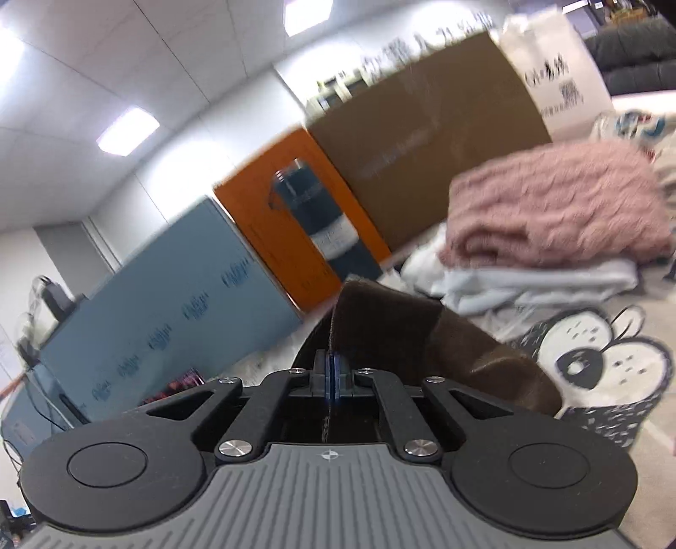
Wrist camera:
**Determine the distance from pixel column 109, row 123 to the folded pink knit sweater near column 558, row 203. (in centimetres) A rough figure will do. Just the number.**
330

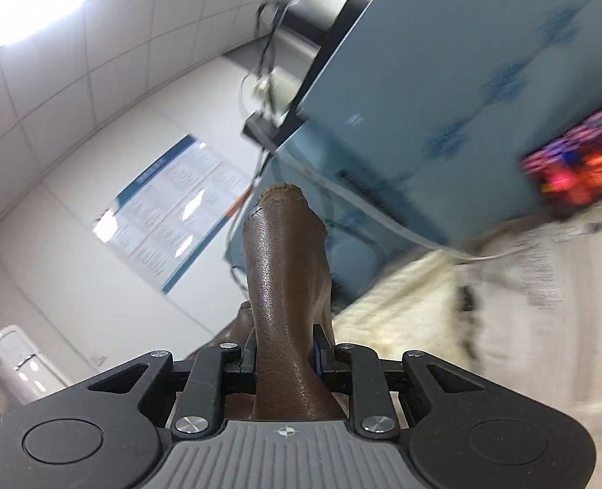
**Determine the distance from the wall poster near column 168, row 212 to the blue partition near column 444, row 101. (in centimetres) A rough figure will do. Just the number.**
224

